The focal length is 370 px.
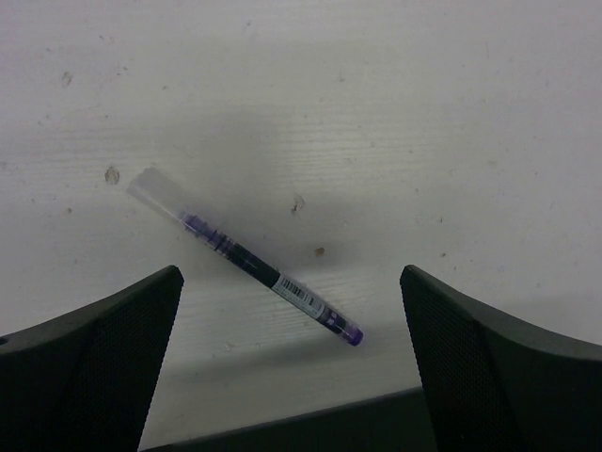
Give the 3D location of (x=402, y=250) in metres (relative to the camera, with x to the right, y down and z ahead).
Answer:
(0.052, 0.012, 0.201)

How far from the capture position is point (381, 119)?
186 millimetres

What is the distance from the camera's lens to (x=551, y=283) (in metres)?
0.219

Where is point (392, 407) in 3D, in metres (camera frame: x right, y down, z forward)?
(0.051, 0.105, 0.215)

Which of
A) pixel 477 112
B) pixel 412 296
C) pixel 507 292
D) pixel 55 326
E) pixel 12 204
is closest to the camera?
pixel 55 326

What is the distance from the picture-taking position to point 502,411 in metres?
0.075

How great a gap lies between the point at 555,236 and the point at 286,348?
0.555ft

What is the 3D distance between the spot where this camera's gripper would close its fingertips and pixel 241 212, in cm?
5.5

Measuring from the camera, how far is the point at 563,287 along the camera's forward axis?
8.68 inches

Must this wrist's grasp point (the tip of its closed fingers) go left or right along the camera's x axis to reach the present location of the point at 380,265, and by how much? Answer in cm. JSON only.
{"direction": "right", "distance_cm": 4.8}

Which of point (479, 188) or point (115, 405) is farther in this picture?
point (479, 188)

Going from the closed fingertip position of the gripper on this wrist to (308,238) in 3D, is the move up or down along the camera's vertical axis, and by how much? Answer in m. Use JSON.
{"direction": "up", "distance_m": 0.019}

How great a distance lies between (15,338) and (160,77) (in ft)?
0.428

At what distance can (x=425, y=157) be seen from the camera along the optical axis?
0.635 ft

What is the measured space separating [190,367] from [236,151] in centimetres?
11.7

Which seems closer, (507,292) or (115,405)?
(115,405)

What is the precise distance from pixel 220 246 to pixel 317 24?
0.384 ft

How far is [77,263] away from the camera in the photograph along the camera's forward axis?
0.178 m

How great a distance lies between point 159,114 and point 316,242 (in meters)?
0.098

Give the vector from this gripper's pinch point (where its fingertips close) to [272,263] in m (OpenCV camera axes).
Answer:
(-0.010, -0.007, 0.043)

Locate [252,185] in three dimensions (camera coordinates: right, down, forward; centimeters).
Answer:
(-2.7, -2.1, 18.3)

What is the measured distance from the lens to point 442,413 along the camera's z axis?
10.8cm

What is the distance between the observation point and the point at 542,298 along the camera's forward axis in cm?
21.9

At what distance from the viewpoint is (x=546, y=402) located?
6.2cm

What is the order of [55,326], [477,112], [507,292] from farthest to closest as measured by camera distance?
[507,292] > [477,112] > [55,326]

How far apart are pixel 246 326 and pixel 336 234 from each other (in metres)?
0.068

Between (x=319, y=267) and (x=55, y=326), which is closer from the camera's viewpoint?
(x=55, y=326)
